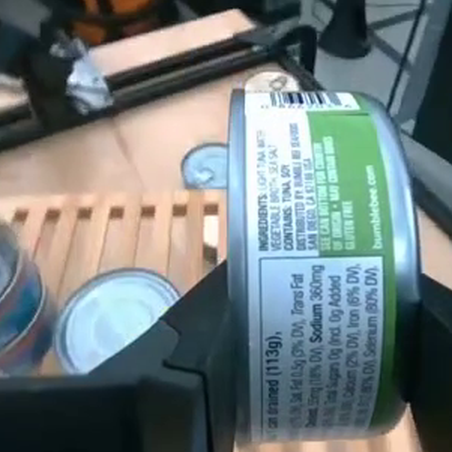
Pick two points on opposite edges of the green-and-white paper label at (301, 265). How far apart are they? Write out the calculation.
Actual size ≈ 2.5 cm
Edge pixels: (248, 267), (392, 264)
Apparent size = √((392 - 248)² + (267 - 264)²) = 144 px
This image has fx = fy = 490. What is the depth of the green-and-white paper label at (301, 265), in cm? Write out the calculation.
Distance = focal length × actual size / apparent size = 490 × 2.5 / 144 = 8.5 cm
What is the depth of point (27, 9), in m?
2.49
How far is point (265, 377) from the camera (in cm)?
8.5
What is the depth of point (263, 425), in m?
0.09
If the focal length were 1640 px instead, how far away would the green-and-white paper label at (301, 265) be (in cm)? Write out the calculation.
Distance = focal length × actual size / apparent size = 1640 × 2.5 / 144 = 28.5 cm
